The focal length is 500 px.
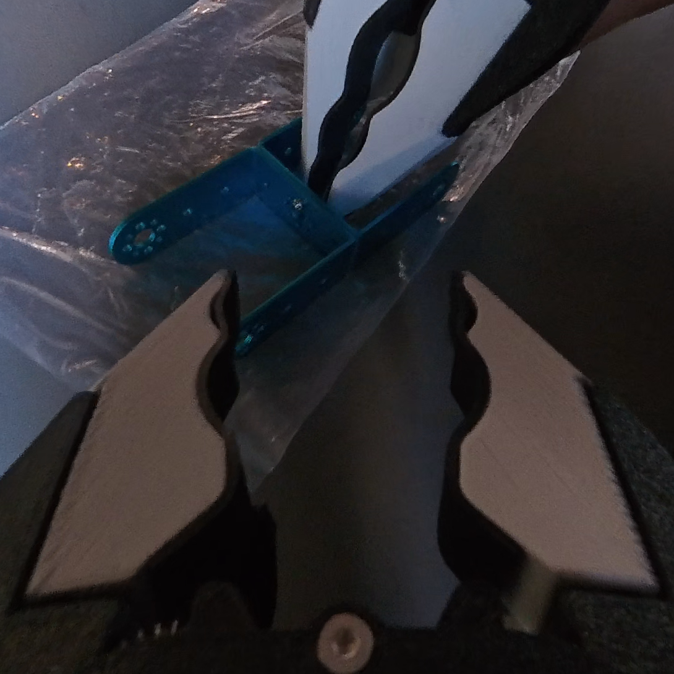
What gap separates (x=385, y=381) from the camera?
0.598 ft

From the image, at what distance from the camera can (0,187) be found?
196 millimetres

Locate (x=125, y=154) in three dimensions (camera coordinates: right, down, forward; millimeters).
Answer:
(-89, -77, 209)

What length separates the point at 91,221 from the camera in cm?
19.5

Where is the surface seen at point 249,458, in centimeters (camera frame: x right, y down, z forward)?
(-2.9, 3.9, 16.6)

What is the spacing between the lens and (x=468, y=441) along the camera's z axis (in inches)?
3.17

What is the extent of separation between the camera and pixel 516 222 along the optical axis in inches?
8.64

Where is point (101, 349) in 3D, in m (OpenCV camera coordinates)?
(-0.081, 0.004, 0.175)

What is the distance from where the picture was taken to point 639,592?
2.38 inches

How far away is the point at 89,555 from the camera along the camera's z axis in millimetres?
66

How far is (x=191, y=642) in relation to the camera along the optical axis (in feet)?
0.174

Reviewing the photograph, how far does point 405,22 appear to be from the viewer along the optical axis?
170mm

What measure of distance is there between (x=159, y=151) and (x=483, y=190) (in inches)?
5.67
